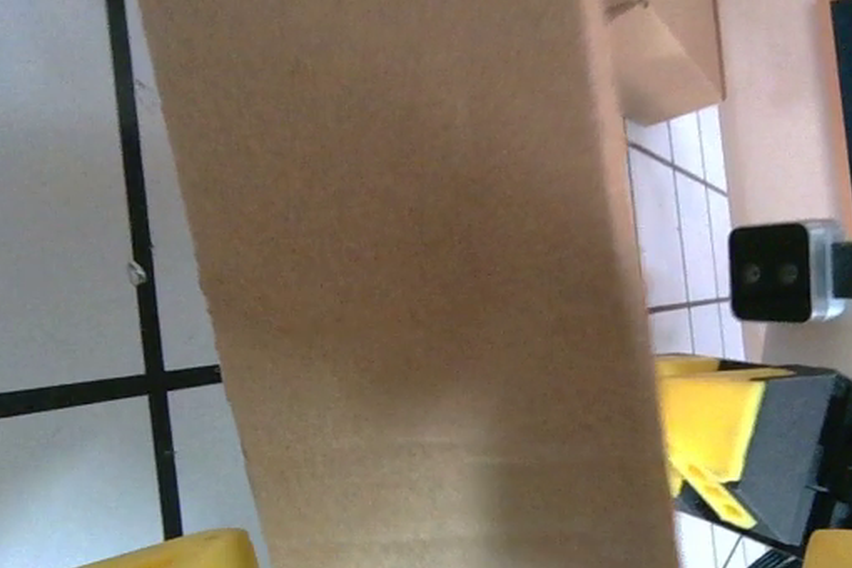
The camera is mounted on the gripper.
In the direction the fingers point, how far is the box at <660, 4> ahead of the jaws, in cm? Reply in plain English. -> Only counting the approach direction, the box at <660, 4> is forward of the fingertip plane by 24.4 centimetres.
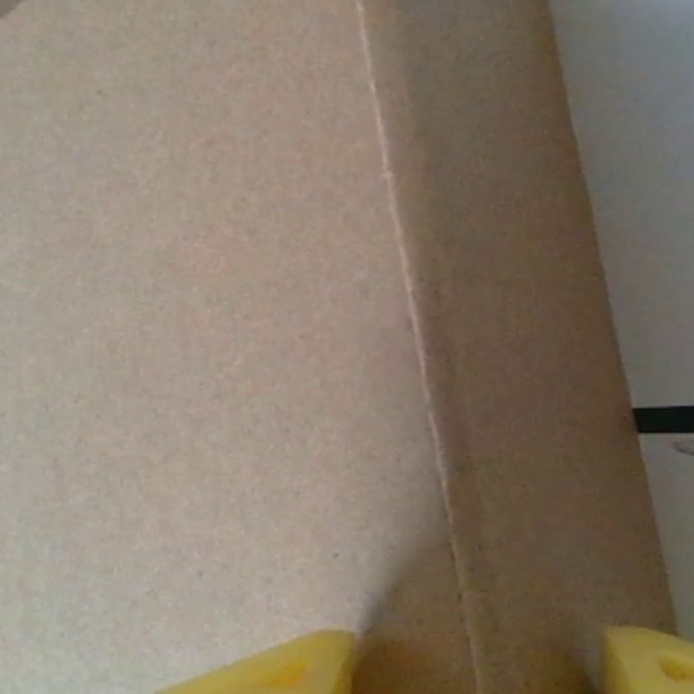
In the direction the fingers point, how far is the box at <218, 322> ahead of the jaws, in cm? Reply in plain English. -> Only counting the approach direction, the box at <218, 322> is forward of the fingertip plane by 3.0 centimetres.
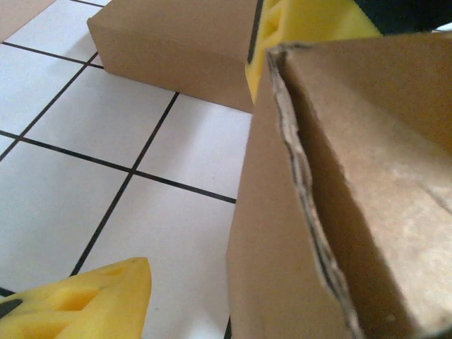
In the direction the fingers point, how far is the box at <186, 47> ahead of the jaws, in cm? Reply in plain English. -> Only counting the approach direction, the box at <186, 47> is forward of the fingertip plane by 16.8 centimetres.
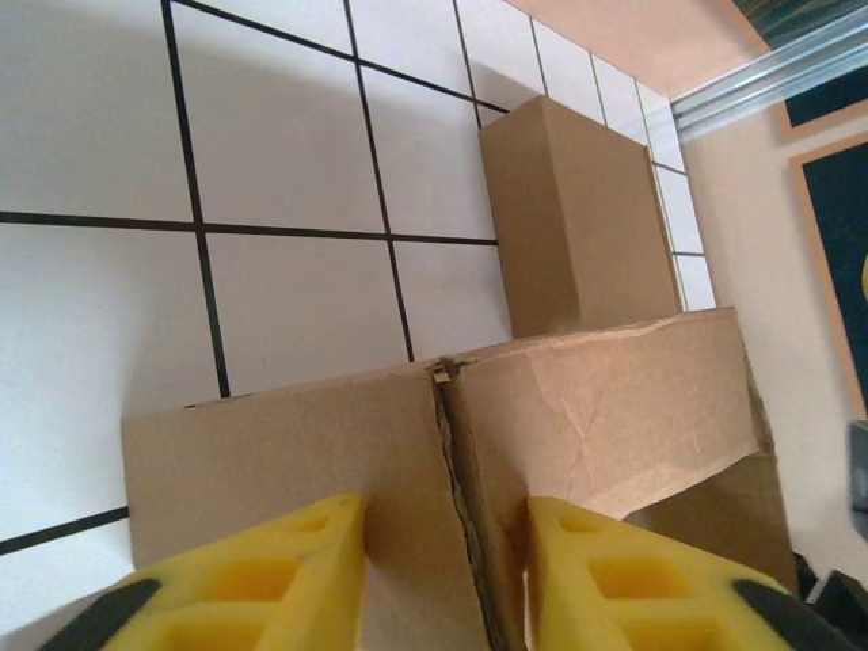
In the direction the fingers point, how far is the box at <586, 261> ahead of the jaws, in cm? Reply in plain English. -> Only counting the approach direction, the box at <586, 261> is forward of the fingertip plane by 23.8 centimetres.
